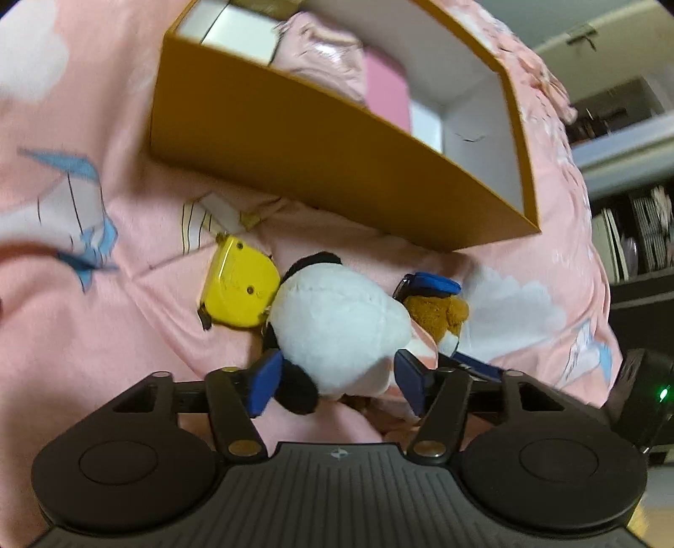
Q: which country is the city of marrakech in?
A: marrakech is in morocco.
Q: From the camera's point of view, is the panda seen at column 337, row 328 or point column 561, row 374 farther away?
A: point column 561, row 374
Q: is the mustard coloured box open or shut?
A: the box is open at the top.
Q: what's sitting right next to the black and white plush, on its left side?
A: a small yellow thing that looks like a tape measure is next to it.
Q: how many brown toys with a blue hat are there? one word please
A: one
